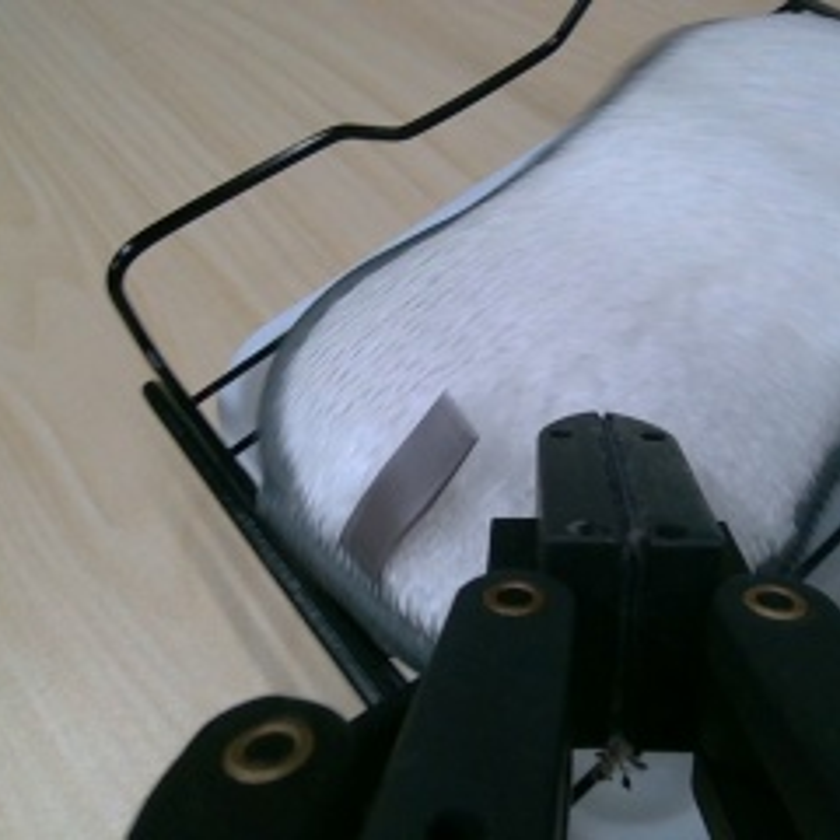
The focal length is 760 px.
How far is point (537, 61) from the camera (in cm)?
25.9
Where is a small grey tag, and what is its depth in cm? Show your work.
Location: (414, 477)
Edges: (354, 558), (461, 411)
Size in pixels = √((461 - 354)² + (558 - 411)²) = 182 px
True size ≈ 2.3 cm
Distance from the camera = focal length × true size / size in pixels = 760 × 2.3 / 182 = 9.6 cm
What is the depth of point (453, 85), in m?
0.26
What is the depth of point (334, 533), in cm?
9.7
